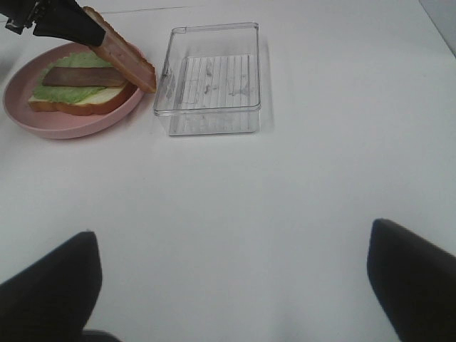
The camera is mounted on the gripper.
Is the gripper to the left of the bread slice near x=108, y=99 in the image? no
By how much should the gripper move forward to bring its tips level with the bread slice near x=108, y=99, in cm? The bread slice near x=108, y=99 is 38.6 cm ahead.
